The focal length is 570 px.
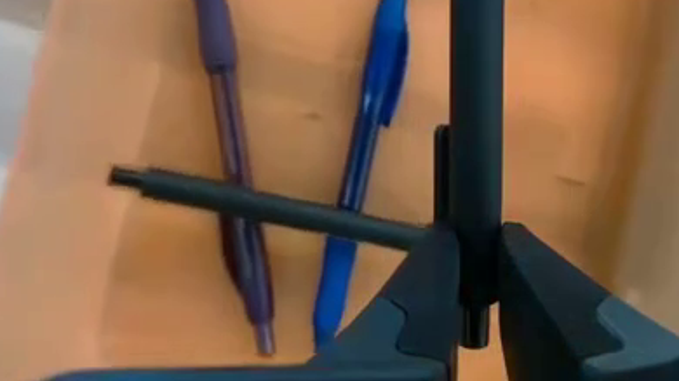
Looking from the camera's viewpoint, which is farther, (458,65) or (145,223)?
(145,223)

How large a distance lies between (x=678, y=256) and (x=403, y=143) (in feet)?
0.340

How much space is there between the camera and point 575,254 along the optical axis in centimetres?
21.5

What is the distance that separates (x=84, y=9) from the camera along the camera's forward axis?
0.196m

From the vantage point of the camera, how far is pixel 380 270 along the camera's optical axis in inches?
8.24

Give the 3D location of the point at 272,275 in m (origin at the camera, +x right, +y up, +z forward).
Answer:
(-0.022, -0.029, 0.206)

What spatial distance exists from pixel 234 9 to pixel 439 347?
0.165 metres

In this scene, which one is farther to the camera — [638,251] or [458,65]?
[638,251]

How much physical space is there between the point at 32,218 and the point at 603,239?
204mm

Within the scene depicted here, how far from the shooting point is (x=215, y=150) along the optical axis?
20.2 centimetres

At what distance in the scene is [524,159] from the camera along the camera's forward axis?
0.210m

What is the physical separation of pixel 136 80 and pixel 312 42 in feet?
0.196

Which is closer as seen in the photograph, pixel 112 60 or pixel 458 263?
pixel 458 263

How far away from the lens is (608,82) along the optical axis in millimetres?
210

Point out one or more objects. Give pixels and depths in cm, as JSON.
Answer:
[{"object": "thin black pen", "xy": [262, 207], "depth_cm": 18.1}, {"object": "purple pen", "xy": [225, 136], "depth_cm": 19.9}, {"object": "blue pen", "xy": [366, 136], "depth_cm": 19.8}]

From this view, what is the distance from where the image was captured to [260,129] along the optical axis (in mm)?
203

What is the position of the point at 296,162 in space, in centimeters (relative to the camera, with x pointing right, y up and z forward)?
(-1.4, 1.0, 20.4)

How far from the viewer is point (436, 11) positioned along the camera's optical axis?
0.666 ft
